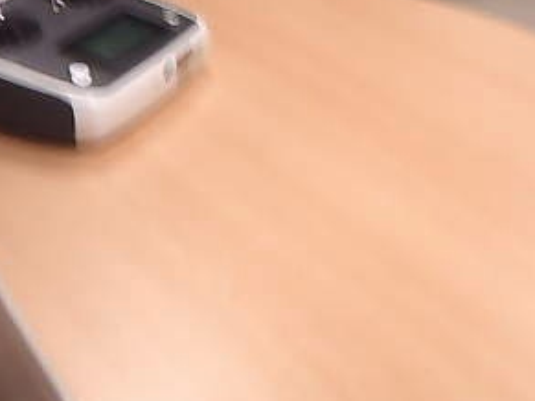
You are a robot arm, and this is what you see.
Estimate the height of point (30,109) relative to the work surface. 2.3 cm
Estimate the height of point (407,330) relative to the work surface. 0.0 cm
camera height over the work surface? 27.8 cm
